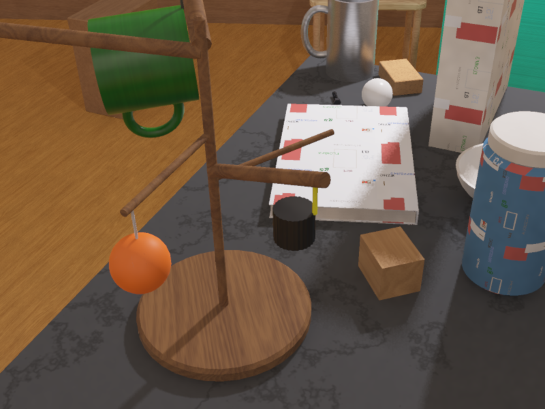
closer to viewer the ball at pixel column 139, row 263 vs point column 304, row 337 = The ball at pixel column 139, row 263.
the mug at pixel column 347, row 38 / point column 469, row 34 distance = 23.6 cm.
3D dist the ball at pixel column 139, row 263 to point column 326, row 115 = 47.7 cm.
